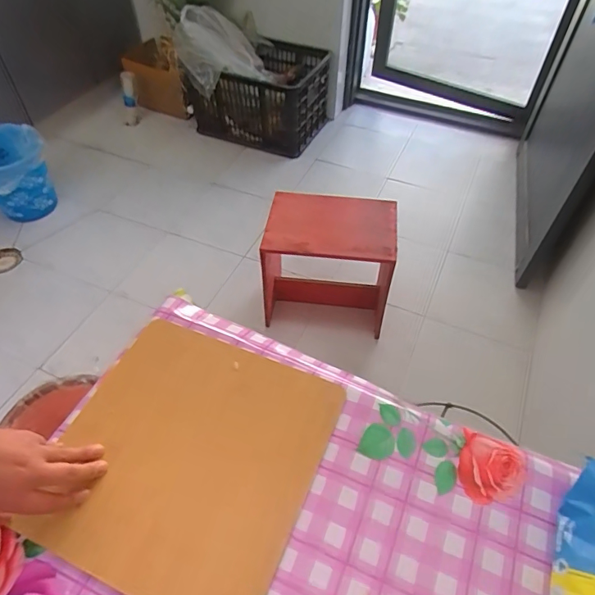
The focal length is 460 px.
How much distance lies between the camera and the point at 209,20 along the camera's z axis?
1532 millimetres

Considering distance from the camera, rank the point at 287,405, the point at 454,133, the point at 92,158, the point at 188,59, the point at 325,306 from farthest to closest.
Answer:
the point at 454,133 → the point at 92,158 → the point at 188,59 → the point at 325,306 → the point at 287,405

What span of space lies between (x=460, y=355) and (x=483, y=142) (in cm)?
115.7

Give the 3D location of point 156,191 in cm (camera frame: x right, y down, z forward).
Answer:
(-51.2, -38.5, 165.9)

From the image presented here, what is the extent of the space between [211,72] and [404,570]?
161.3 cm

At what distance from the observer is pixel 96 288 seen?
1.402 metres

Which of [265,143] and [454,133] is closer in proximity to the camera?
[265,143]

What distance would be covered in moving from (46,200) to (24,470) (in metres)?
1.365

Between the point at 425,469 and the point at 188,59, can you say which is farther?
the point at 188,59

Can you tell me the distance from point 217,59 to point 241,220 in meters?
0.576

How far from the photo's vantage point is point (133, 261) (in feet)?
4.840

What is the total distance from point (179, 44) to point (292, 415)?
144.4 cm

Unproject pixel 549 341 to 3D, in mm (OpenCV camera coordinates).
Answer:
(807, 140, 1467)

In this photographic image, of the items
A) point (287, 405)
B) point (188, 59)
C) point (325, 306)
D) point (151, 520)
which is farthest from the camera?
point (188, 59)

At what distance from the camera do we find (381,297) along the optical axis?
1315mm

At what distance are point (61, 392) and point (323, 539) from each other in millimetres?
631

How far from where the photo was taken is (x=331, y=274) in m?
1.327

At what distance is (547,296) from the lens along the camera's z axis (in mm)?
1447

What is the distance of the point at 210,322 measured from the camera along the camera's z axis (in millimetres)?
667

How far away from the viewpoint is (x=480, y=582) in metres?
0.449

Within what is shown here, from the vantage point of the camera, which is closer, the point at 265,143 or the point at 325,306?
the point at 325,306

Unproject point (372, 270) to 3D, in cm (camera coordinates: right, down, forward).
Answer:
(20.3, -7.2, 124.0)

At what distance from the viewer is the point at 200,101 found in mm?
1790
